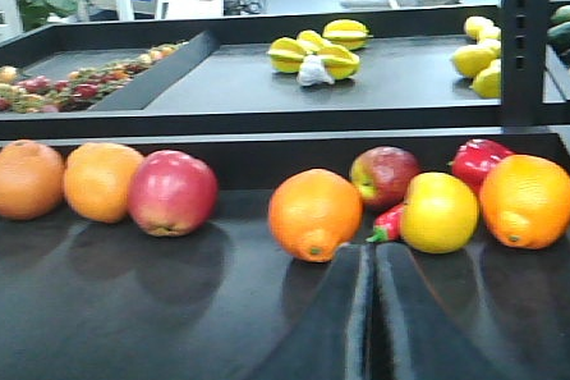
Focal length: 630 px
[request] Any idea how wide the dark red apple at (173, 188) is? Reply in plain English.
[reply] For the dark red apple at (173, 188), the width is 91 millimeters.
[request] need distance the orange fruit at (315, 207) to the dark red apple at (173, 188)
Reply in plain English.
[reply] The actual distance between the orange fruit at (315, 207) and the dark red apple at (173, 188) is close to 171 millimeters.
[request] Depth to the dark red apple at (173, 188), please. Reply in plain English.
[reply] The scene depth at the dark red apple at (173, 188) is 685 millimeters.
